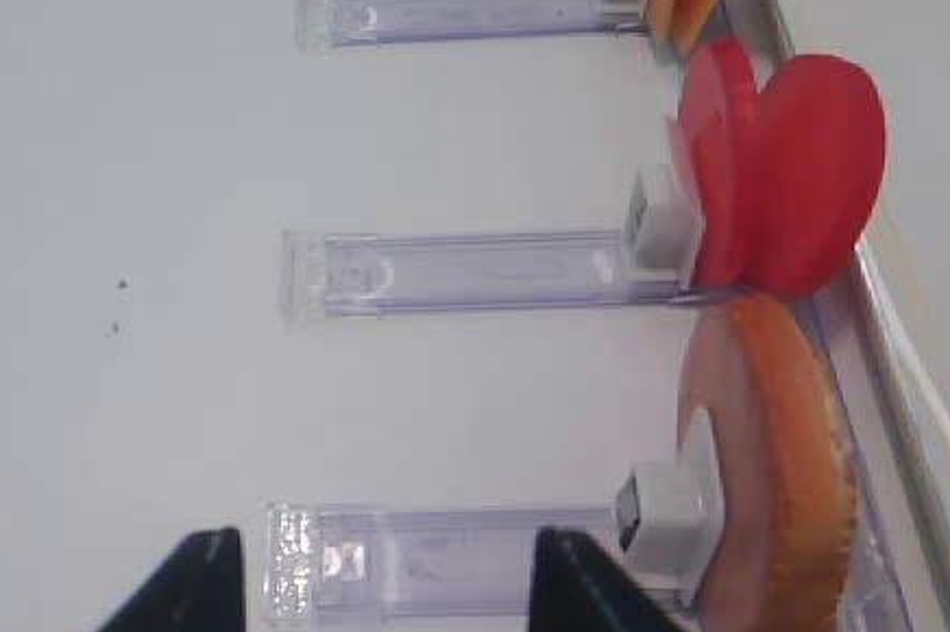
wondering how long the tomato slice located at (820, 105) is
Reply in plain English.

The estimate for the length of the tomato slice located at (820, 105) is 2.9 inches.

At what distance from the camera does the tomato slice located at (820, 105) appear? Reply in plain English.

Judging by eye, the tomato slice located at (820, 105) is 13.1 inches from the camera.

